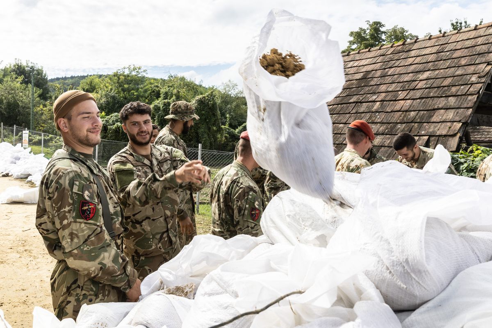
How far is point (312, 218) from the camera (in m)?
1.528
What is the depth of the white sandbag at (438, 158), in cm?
206.4
